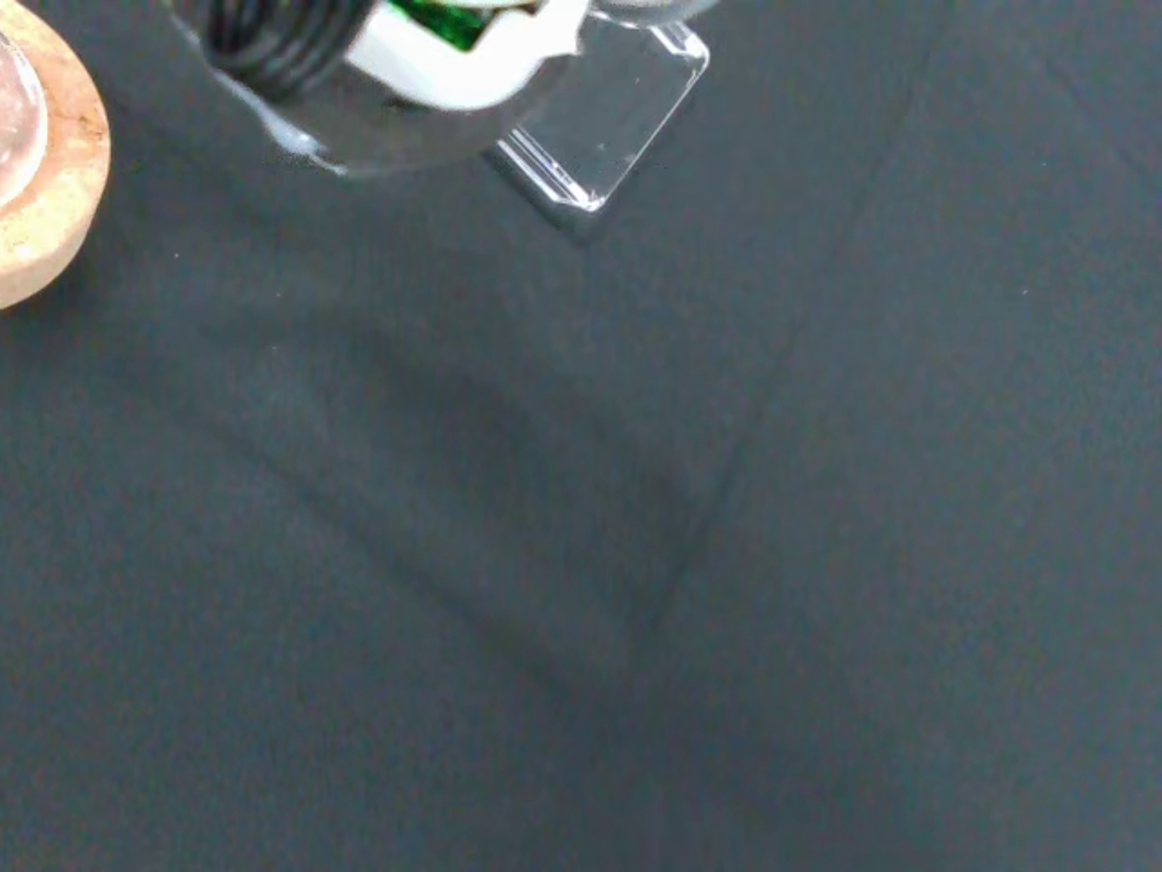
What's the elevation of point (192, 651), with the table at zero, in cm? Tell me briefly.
Point (192, 651) is 0.0 cm above the table.
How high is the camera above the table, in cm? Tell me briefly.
The lens's height over the table is 30.0 cm.
